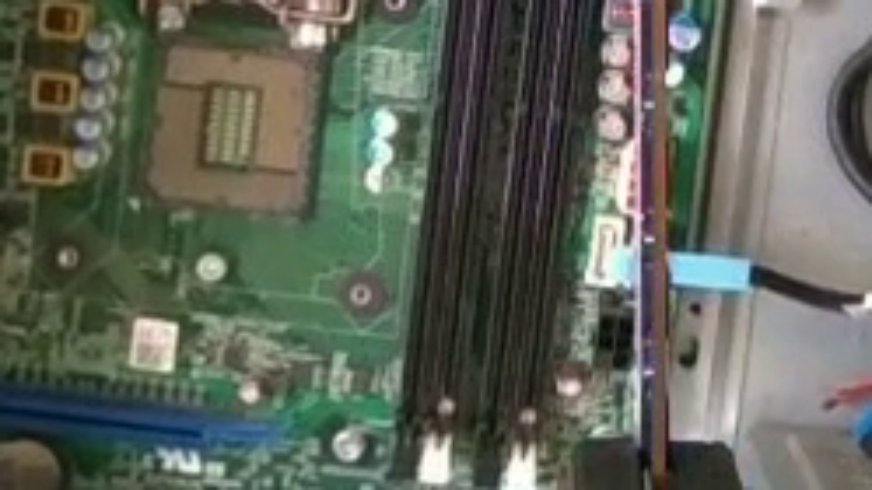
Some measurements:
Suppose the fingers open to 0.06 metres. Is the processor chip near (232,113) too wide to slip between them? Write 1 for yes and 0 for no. 0
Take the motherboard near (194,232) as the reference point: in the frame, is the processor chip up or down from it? Up.
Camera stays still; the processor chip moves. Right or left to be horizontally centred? Right.
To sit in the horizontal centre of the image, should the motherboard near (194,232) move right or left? Right.
